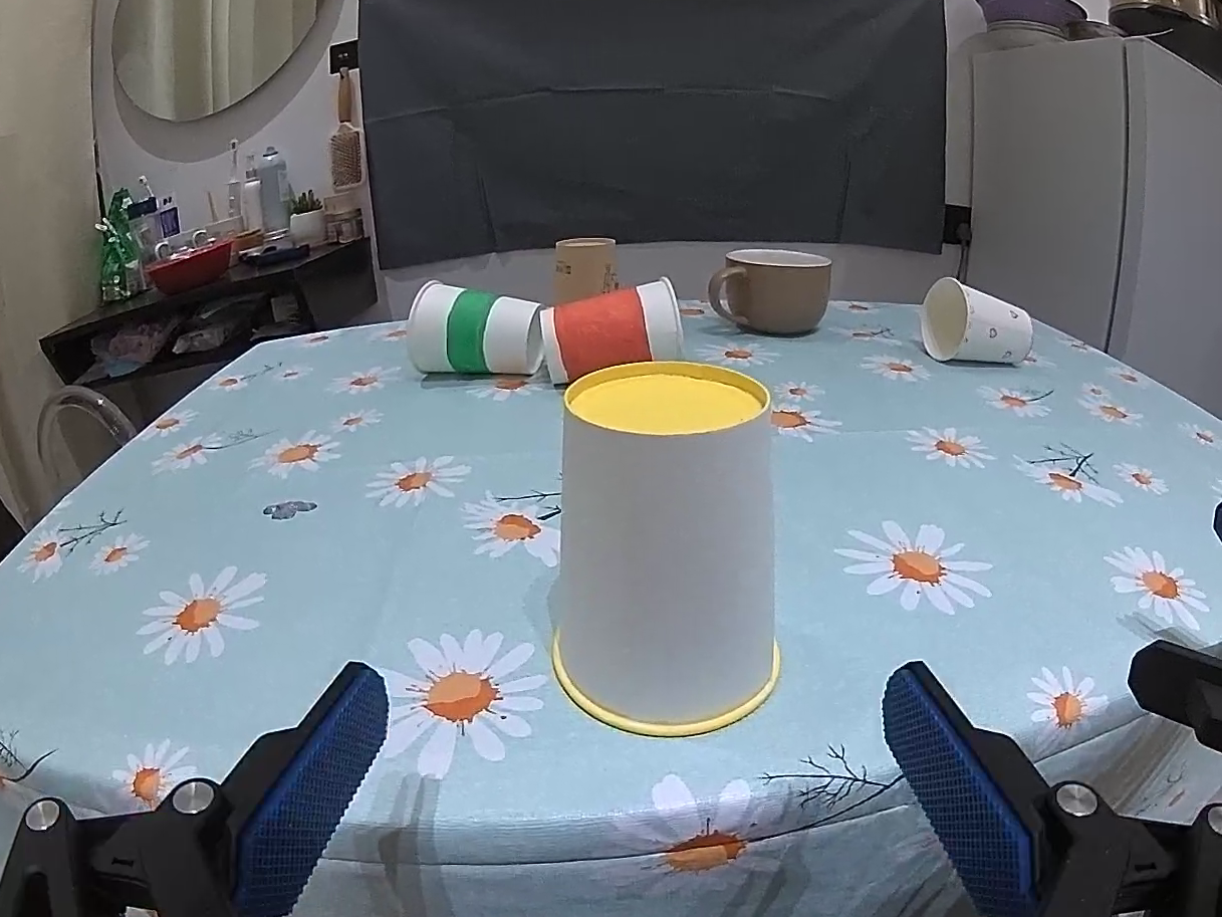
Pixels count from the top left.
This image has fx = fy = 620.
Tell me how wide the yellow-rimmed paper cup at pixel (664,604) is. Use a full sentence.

The yellow-rimmed paper cup at pixel (664,604) is roughly 2.2 inches across.

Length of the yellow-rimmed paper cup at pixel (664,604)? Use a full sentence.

In the real world, the longest dimension of the yellow-rimmed paper cup at pixel (664,604) is about 4.3 inches.

